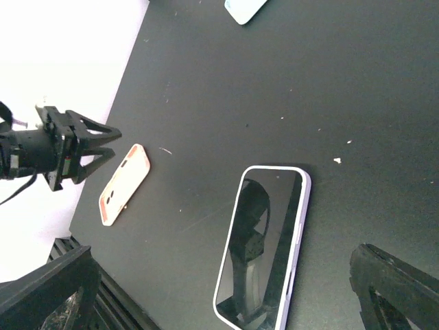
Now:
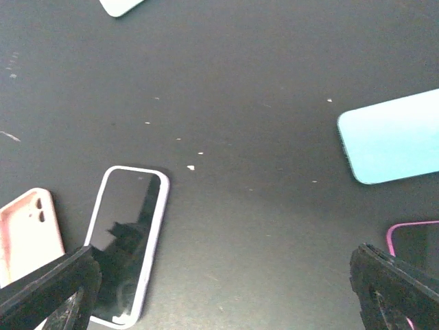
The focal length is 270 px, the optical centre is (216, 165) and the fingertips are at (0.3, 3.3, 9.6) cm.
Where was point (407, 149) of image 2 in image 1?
out of view
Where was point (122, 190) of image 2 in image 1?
[260, 191]
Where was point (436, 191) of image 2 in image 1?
out of view
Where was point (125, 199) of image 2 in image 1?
[264, 200]
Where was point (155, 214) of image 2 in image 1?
[297, 216]
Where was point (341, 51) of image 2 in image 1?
out of view
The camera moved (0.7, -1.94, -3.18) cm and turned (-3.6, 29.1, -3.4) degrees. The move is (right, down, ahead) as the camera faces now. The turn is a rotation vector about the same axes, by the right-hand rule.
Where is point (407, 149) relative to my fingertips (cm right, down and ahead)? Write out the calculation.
In image 1: out of view, so can't triangulate
Estimated depth ≈ 22.8 cm
Right of the camera ≈ 16.3 cm
Down from the camera ≈ -1.4 cm
From the fingertips = (right, down, depth) - fingertips = (16.3, -1.4, 22.8) - (0.3, 3.3, 9.6) = (16.0, -4.7, 13.2) cm
If I closed now, would that point be between the fingertips? no
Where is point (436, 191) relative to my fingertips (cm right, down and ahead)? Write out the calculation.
In image 1: out of view, so can't triangulate
Estimated depth ≈ 21.9 cm
Right of the camera ≈ 18.1 cm
Down from the camera ≈ 2.1 cm
From the fingertips = (right, down, depth) - fingertips = (18.1, 2.1, 21.9) - (0.3, 3.3, 9.6) = (17.8, -1.2, 12.3) cm
If I closed now, would that point be between the fingertips? no
